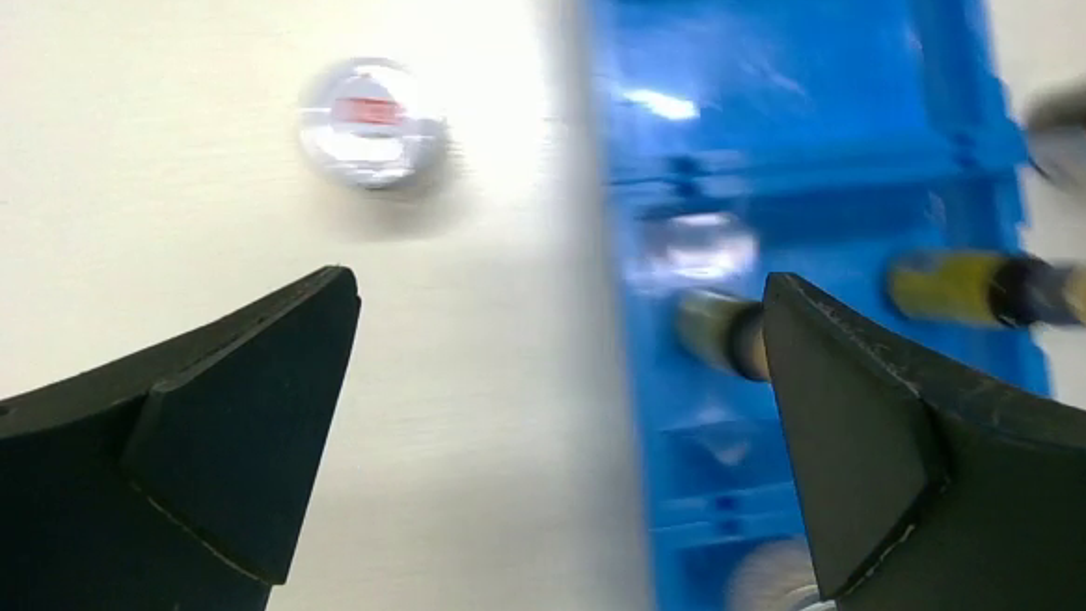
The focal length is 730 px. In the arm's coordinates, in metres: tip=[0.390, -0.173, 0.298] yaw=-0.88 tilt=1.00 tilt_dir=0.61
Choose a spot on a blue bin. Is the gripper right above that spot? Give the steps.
Blue bin: at (801, 103)
Where the gripper would land: (521, 287)
Gap right in the picture ≈ 0.171 m
Gap up in the picture ≈ 0.113 m
Picture right, in the arm's axes = (cos(yaw), sin(yaw)) = (cos(-0.88), sin(-0.88)) = (0.637, -0.771)
Picture up, in the arm's axes = (-sin(yaw), cos(yaw)) = (0.771, 0.637)
Move = gap right × picture right + gap up × picture up = 0.171 × (0.637, -0.771) + 0.113 × (0.771, 0.637) = (0.196, -0.060) m
Target = tip + move = (0.390, -0.173) + (0.196, -0.060) = (0.586, -0.233) m
Length of the move = √(0.196² + (-0.060)²) = 0.205 m
Lined up (within 0.02 m)? 0.205 ≥ 0.02, so no
